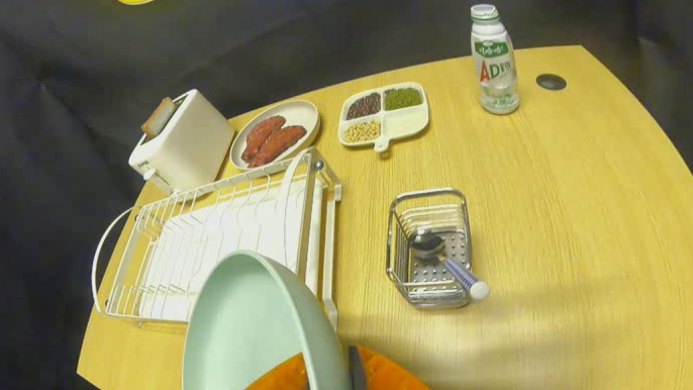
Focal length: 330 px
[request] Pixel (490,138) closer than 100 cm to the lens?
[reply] yep
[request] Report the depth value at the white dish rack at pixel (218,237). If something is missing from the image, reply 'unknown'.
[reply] roughly 50.1 cm
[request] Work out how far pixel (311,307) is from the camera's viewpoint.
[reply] roughly 12.7 cm
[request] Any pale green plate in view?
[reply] yep
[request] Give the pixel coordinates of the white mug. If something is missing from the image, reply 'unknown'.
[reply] unknown
